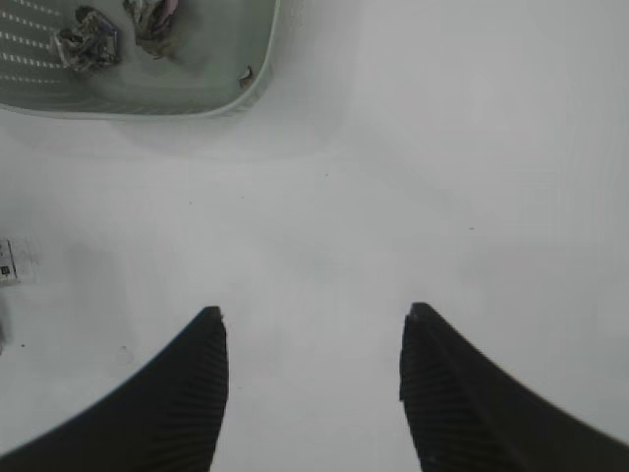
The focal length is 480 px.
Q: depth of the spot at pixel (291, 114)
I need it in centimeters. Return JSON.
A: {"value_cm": 30.8}
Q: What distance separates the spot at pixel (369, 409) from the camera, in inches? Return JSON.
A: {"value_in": 12.8}
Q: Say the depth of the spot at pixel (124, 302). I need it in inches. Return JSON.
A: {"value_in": 12.6}
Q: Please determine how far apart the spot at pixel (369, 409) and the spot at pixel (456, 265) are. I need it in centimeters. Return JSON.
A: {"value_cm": 11.3}
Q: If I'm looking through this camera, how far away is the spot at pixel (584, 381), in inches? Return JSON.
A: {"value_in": 12.7}
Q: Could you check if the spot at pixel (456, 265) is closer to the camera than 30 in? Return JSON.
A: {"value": true}
